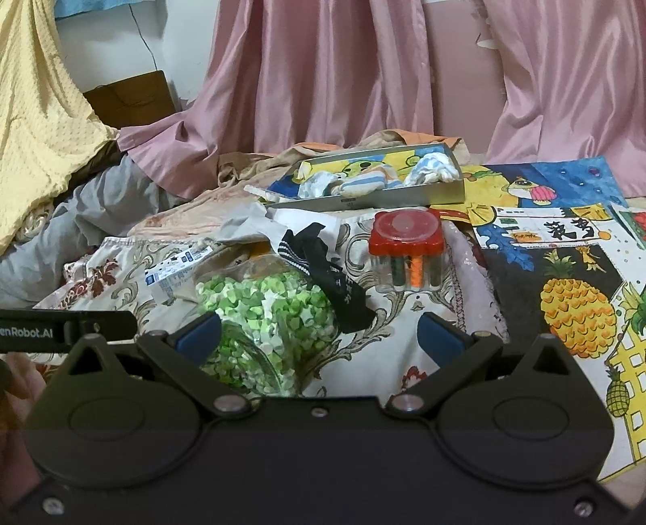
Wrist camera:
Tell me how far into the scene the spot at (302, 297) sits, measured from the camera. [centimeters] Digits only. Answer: 27.4
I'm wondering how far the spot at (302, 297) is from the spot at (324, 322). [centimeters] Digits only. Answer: 3.2
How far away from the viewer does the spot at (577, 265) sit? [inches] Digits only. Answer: 11.0
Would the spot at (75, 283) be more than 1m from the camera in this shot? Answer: no
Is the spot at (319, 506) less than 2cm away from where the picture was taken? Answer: no
